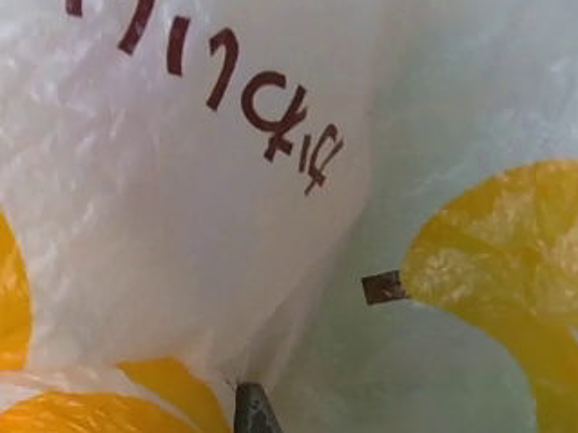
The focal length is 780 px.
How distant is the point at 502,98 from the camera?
0.179 m

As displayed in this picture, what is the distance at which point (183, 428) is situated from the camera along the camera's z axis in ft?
0.359

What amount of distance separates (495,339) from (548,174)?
0.039m

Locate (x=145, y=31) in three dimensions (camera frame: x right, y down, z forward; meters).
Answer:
(-0.020, -0.025, 0.109)

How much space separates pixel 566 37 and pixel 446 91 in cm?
3.0

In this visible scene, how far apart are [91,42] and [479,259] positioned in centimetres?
10.6

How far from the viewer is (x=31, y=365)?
4.19 inches

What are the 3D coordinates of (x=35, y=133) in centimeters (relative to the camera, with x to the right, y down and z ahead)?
(-3.4, -1.1, 10.3)

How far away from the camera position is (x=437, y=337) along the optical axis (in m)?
0.182

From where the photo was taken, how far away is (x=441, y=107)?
7.08 inches

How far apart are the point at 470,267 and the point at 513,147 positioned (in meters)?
0.029

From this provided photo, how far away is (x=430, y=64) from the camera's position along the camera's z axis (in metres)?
0.179

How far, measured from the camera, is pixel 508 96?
17.9 centimetres

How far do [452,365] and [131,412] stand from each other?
97 mm

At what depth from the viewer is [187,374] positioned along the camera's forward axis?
12.4 centimetres

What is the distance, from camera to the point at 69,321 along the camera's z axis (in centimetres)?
10.8

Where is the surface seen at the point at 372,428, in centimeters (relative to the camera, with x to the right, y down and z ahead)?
(2.0, 5.1, 18.5)

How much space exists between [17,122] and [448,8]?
10.9cm
